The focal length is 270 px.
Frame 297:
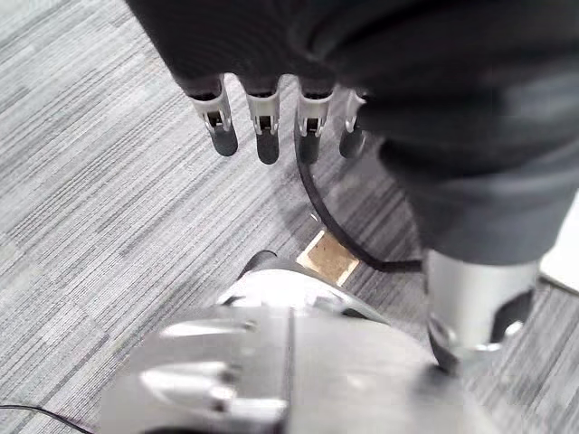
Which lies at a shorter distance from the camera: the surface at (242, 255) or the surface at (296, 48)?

the surface at (296, 48)

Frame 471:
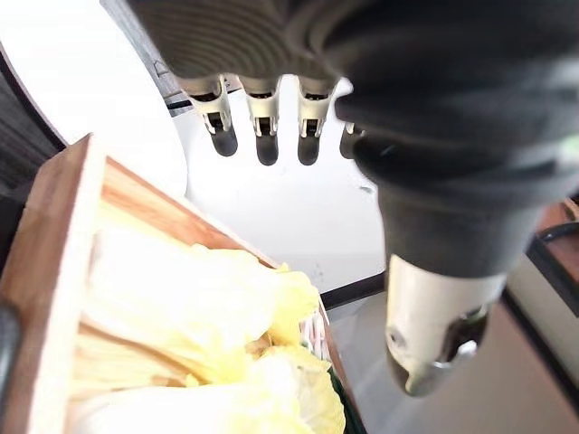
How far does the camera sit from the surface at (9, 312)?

13.3 cm

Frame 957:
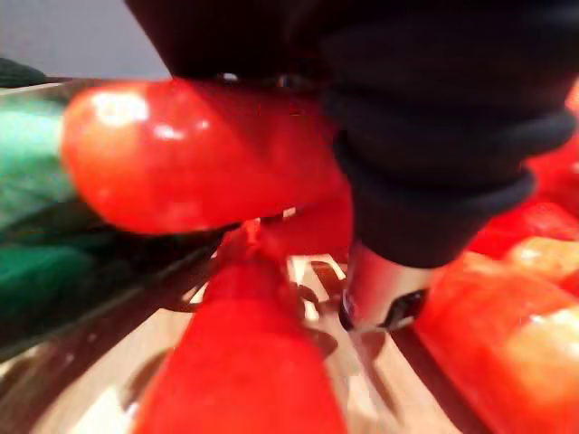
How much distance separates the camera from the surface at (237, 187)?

7.6 cm

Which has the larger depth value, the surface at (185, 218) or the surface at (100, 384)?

the surface at (100, 384)

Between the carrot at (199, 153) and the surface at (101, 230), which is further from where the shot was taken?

the surface at (101, 230)

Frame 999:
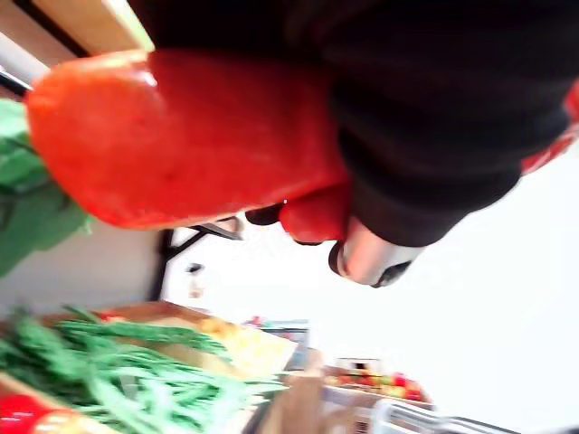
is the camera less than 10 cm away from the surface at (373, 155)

yes

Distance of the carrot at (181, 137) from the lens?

6.9 cm

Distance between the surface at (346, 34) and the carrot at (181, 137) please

4.5 cm

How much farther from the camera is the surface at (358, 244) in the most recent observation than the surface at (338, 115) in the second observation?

2.1 cm

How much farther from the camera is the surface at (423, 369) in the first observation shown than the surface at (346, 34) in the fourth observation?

6.4 cm

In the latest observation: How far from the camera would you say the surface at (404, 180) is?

6.2 cm

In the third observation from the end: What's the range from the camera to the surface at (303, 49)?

7.0 cm

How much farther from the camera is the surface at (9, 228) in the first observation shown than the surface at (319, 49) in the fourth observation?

44.0 cm

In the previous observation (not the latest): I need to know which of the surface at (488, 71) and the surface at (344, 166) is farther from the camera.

the surface at (344, 166)

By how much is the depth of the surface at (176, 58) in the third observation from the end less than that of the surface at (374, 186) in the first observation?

52.4 cm

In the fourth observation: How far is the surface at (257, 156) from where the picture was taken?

7.5 cm

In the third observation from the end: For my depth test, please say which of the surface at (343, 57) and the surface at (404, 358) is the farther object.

the surface at (404, 358)

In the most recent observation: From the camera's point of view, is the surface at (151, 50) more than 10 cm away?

no

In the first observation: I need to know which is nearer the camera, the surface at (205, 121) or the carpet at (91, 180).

the surface at (205, 121)

